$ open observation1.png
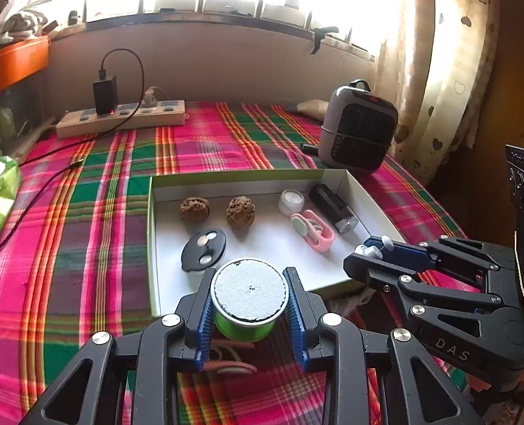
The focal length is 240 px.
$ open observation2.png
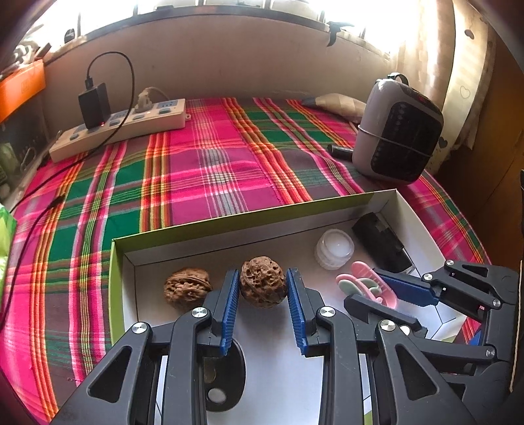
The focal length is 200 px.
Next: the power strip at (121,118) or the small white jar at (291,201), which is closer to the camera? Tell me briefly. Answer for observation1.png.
The small white jar, I think.
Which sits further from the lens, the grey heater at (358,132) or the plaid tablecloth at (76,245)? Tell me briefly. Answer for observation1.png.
The grey heater sits farther back.
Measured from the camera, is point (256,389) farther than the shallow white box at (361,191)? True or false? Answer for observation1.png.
False
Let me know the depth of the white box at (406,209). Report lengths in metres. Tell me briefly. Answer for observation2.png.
Around 0.158m.
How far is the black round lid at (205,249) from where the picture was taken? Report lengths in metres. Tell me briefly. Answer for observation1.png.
It's 0.183m away.
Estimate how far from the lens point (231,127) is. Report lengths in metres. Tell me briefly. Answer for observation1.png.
That's 0.413m.
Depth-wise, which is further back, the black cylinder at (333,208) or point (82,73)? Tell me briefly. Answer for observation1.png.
It's point (82,73).
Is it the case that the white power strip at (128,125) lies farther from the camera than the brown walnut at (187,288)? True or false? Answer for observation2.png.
True
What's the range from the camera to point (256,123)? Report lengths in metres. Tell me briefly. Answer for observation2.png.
The depth is 0.287m.
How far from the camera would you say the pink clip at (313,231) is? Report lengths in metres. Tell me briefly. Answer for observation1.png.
I'd say 0.227m.
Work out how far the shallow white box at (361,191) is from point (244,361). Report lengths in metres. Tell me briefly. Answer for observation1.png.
Close to 0.228m.
